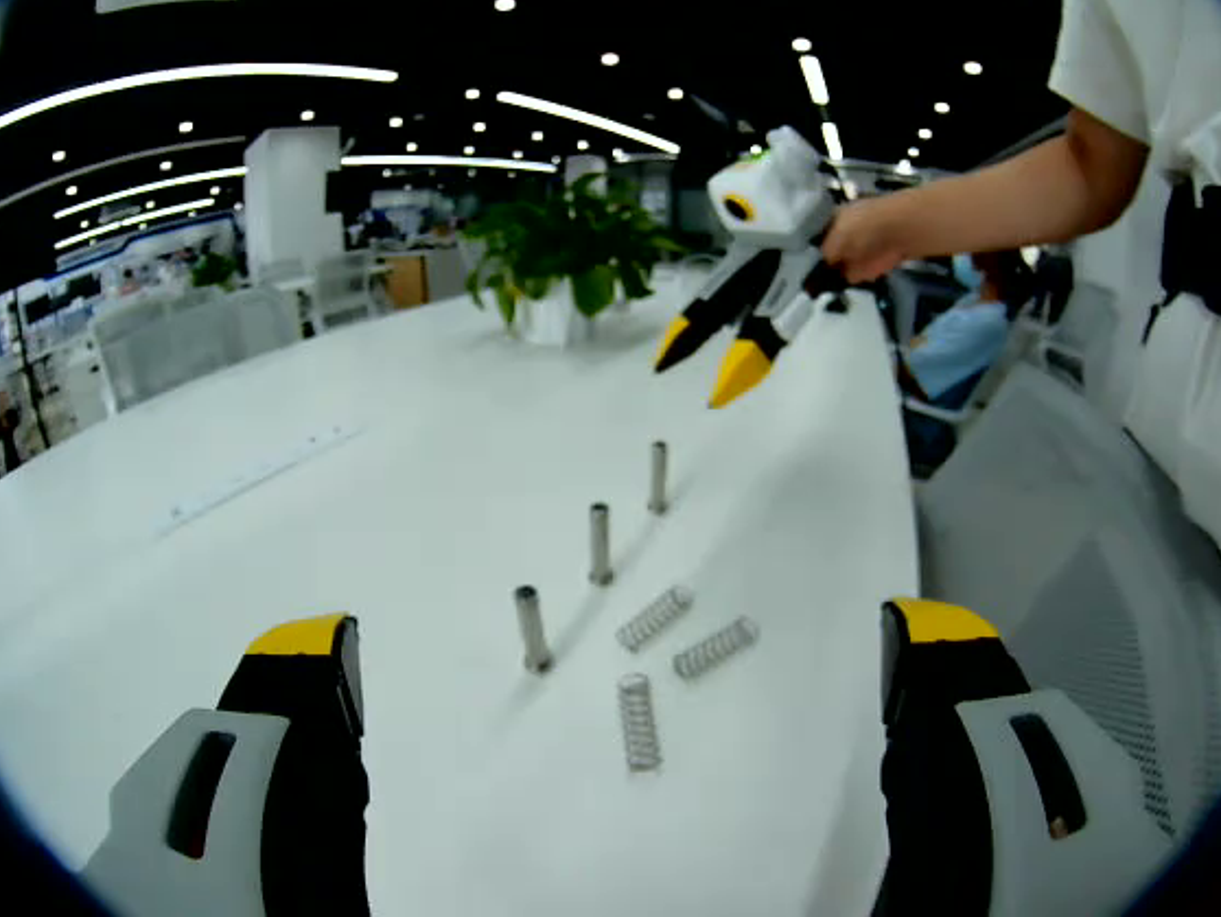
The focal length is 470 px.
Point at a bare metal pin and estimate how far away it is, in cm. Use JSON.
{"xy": [530, 616], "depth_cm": 20.1}
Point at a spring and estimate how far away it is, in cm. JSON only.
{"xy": [705, 655], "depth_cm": 22.4}
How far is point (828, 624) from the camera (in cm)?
23.9
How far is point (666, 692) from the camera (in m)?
0.206
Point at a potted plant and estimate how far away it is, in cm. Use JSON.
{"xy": [578, 248], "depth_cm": 70.8}
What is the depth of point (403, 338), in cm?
90.2
